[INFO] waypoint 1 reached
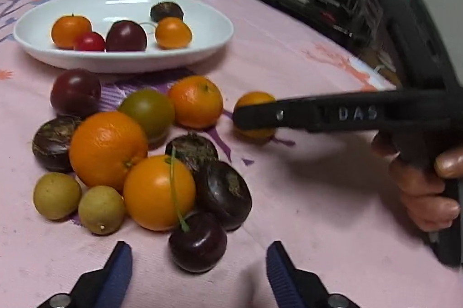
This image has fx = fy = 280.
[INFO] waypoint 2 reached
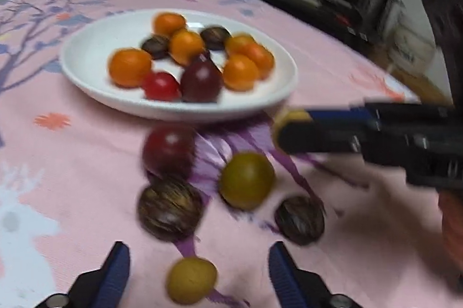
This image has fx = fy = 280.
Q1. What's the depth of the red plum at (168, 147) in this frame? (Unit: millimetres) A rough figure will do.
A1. About 179mm from the camera.

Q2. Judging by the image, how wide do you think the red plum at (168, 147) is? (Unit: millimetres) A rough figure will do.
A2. Probably around 34mm.

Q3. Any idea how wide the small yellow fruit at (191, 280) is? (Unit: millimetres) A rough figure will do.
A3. Maybe 26mm.

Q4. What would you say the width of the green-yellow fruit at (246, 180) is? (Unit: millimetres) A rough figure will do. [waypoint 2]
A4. About 34mm across.

